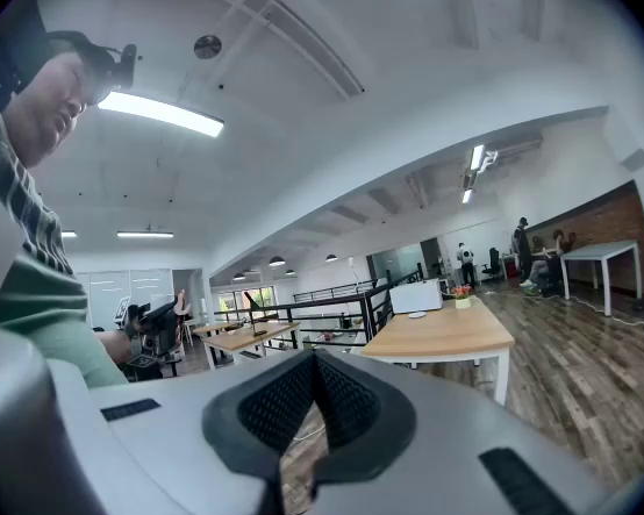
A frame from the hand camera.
The distance from the camera to the spot at (193, 271) is 4.61 m.
The photo places the spot at (477, 243) at a depth of 5.06 m.
Comparing how far the spot at (219, 198) and the spot at (242, 135) are from the camera, the farther is the spot at (219, 198).
